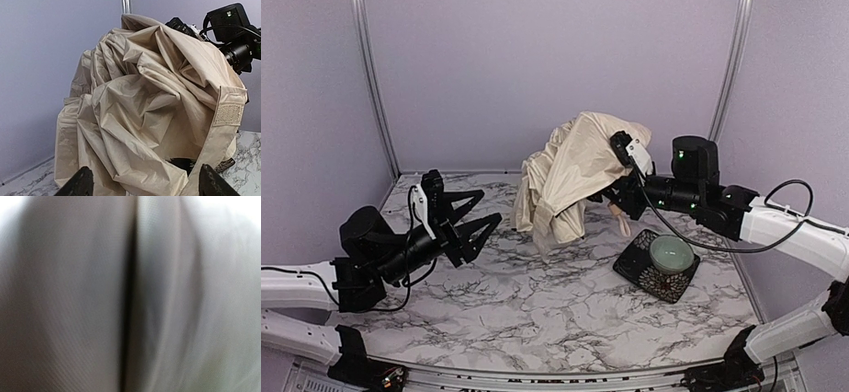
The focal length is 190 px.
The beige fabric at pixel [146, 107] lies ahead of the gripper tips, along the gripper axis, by 0.081 m.
